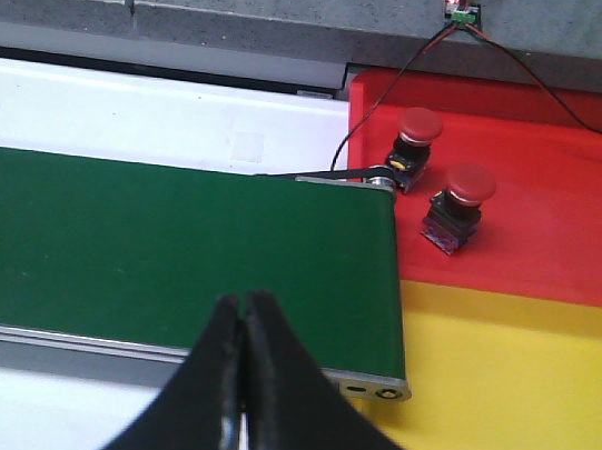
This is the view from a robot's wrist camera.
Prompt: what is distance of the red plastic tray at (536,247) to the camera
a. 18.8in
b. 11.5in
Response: a

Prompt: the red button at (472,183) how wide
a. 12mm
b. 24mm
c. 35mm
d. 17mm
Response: c

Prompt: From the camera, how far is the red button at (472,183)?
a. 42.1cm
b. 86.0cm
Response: a

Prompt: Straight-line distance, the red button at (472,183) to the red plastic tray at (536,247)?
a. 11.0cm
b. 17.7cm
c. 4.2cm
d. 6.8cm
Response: a

